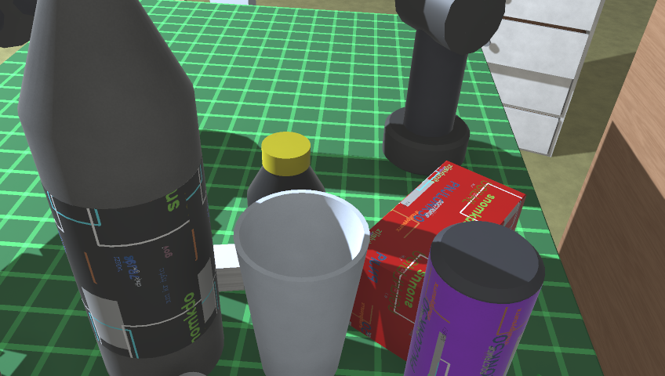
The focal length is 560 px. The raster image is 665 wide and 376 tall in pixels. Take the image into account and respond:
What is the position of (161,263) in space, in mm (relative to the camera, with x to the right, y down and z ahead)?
(-85, 38, 276)

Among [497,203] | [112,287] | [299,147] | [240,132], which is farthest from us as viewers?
[240,132]

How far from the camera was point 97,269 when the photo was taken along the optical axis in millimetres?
271

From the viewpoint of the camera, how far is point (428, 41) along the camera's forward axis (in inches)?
18.52

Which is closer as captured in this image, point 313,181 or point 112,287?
point 112,287

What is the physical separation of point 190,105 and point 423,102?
293mm

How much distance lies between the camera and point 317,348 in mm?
313

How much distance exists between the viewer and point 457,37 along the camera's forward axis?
449mm

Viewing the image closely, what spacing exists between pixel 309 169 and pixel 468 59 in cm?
47.1

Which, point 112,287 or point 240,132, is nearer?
point 112,287

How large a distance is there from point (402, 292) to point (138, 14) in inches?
8.29

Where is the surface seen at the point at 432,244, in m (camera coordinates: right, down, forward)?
(0.048, 0.027, 0.266)

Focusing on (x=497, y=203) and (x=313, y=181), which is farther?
(x=497, y=203)

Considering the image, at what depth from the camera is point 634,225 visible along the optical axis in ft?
2.83

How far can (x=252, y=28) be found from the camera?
79.9cm

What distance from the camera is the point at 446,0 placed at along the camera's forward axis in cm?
43.0

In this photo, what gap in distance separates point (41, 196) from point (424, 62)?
353mm

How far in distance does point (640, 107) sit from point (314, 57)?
526 mm

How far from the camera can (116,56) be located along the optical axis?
22.1 cm

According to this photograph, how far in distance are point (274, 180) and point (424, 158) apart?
8.47 inches

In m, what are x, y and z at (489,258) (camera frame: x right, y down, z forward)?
(0.072, 0.032, 0.256)

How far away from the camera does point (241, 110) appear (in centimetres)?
61.4

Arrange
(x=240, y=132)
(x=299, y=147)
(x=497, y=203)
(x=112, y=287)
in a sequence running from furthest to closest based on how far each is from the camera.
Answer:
1. (x=240, y=132)
2. (x=497, y=203)
3. (x=299, y=147)
4. (x=112, y=287)
